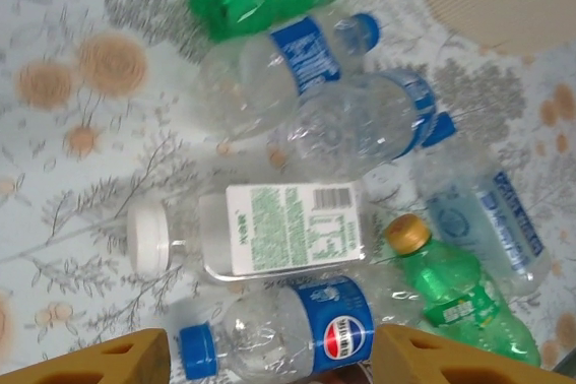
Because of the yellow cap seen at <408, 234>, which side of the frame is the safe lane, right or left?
Left
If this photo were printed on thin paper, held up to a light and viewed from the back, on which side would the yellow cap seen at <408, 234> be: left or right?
Left
